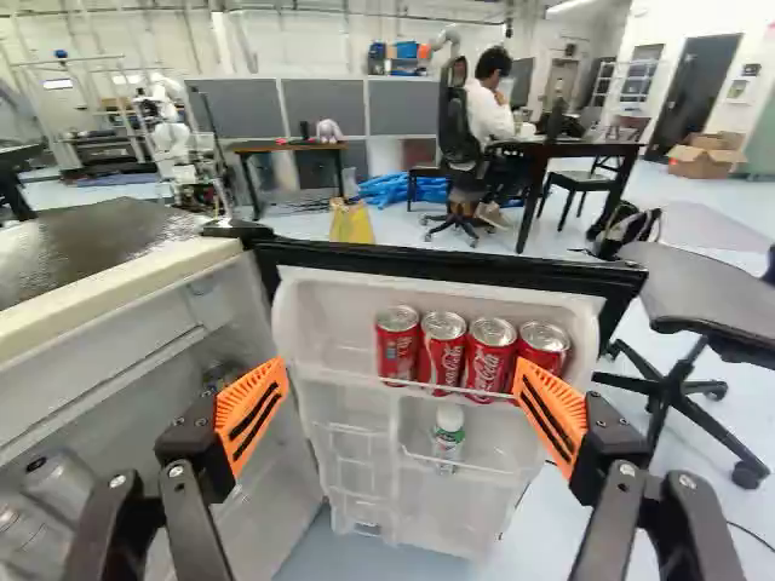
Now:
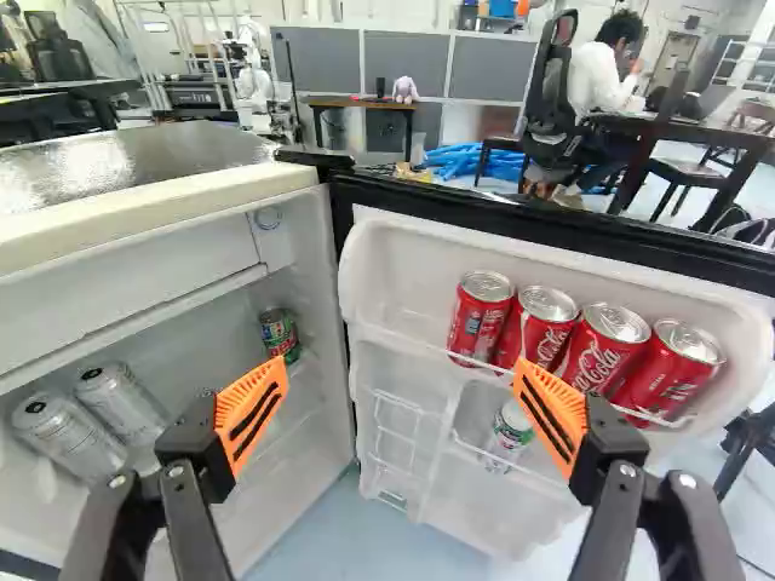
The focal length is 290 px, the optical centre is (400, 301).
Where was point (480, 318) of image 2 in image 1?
[395, 346]
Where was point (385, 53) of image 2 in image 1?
[305, 99]
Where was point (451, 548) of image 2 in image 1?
[430, 561]
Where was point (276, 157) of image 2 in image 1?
[202, 234]
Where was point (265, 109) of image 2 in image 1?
[188, 159]
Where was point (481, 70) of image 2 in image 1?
[396, 109]
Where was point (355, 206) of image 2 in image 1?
[279, 267]
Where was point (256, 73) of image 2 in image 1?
[173, 126]
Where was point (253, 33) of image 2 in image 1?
[166, 88]
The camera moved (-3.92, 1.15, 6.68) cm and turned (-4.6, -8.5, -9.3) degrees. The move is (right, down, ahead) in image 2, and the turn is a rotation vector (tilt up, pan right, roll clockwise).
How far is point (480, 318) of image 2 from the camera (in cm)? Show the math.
Match in image 1: (395, 346)
Lens distortion: small
Without the rotation = (395, 346) rotated by (4.6, 8.5, 9.3) degrees = (433, 325)
Disparity in x = 433 - 480 = -47 px
Pixels from centre = 433 - 400 = 33 px
Depth = (focal length · move right - pixels from centre · move ahead) / disparity = (290 · (-3.92) - 33 · 6.68) / (-47) = (-1136.8 - 220.44) / (-47) = -1357.24 / (-47) = 28.9 cm
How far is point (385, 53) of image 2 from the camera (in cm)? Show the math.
Match in image 1: (305, 99)
Lens distortion: small
Without the rotation = (305, 99) rotated by (4.6, 8.5, 9.3) degrees = (383, 59)
Disparity in y = 59 - 53 = 6 px, too small to triangulate
Depth by eye ≈ 277.4 cm
